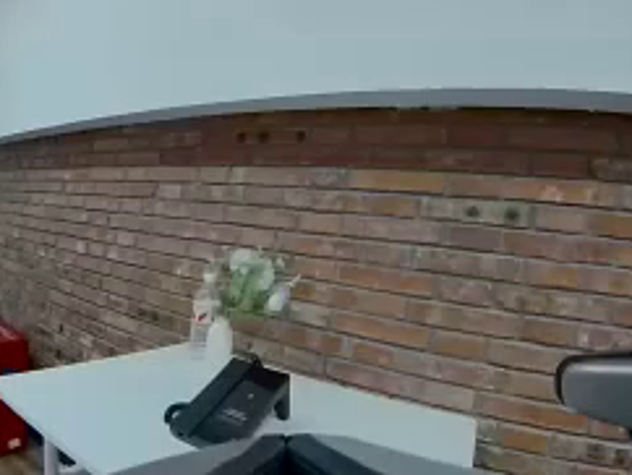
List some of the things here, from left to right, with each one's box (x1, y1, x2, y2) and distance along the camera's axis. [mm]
1. black desk phone: [165, 358, 290, 446], 640 mm
2. white flower vase: [206, 313, 235, 368], 946 mm

